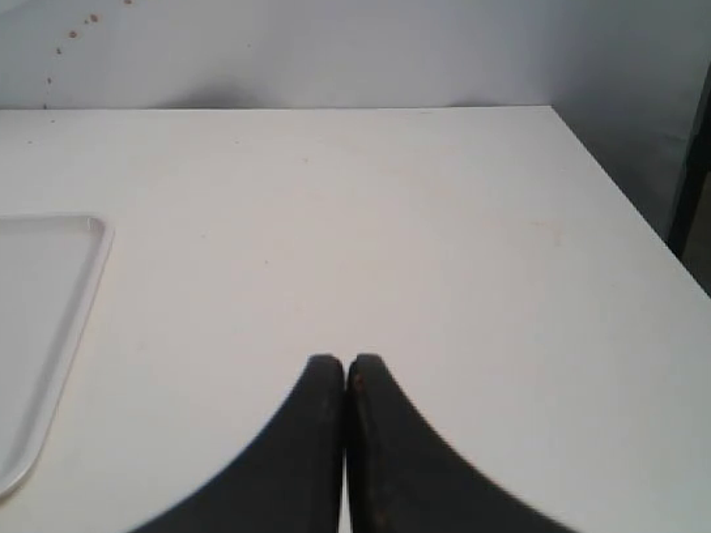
Please report the distance between the lens and the spot at pixel (x=51, y=384). (in mm)
Answer: I'd say 369mm.
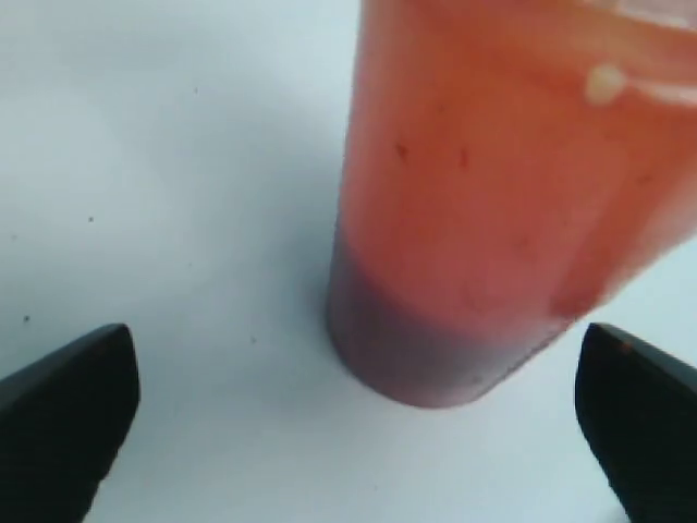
Please report the distance between the lens and the spot at pixel (x=129, y=434). (in mm)
Answer: I'd say 72mm.
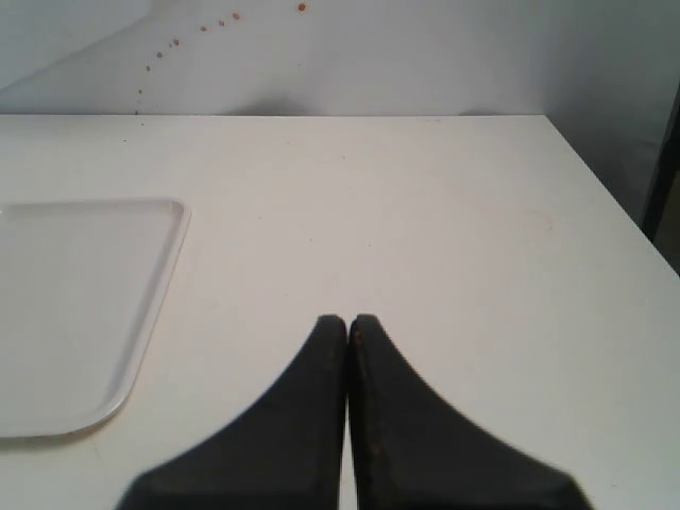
Please report the distance between the lens and the spot at pixel (x=619, y=191). (in mm)
Answer: I'd say 813mm.
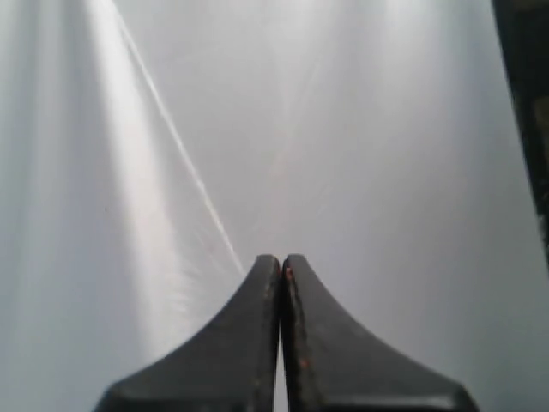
Please report the distance between the lens and the spot at pixel (x=94, y=349). (in mm)
Answer: I'd say 619mm.
